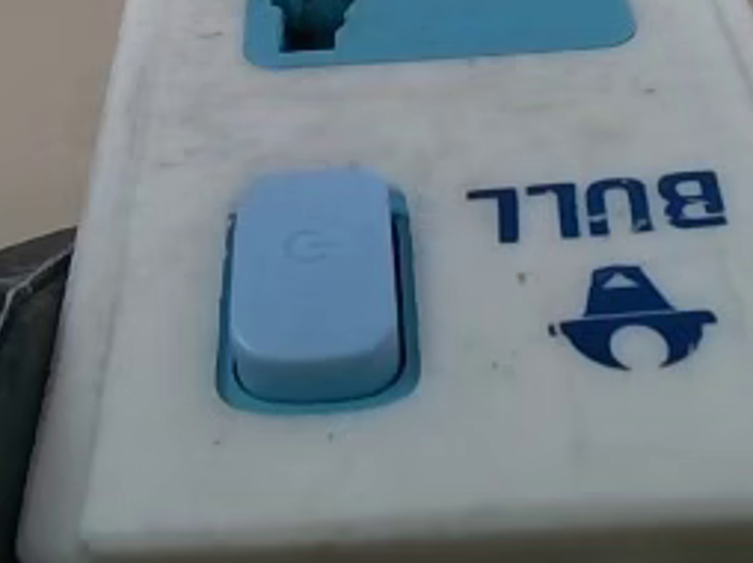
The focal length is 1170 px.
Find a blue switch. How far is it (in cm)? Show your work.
Location: (309, 324)
Endpoints: (229, 287), (398, 287)
Apparent size = 398 − 229 = 169 px
Real size ≈ 1.0 cm
Depth = focal length × real size ÷ apparent size = 1170 × 1.0 ÷ 169 = 6.9 cm
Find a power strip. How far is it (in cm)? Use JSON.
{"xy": [487, 404], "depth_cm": 6.8}
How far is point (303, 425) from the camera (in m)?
0.068
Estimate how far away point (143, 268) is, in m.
0.077
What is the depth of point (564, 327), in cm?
7.2
